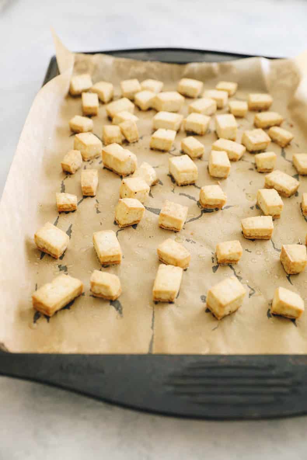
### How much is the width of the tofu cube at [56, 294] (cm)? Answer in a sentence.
The physical width of the tofu cube at [56, 294] comes out to 1.6 cm.

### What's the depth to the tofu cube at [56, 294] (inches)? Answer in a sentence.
Looking through the camera, the tofu cube at [56, 294] is about 16.2 in away.

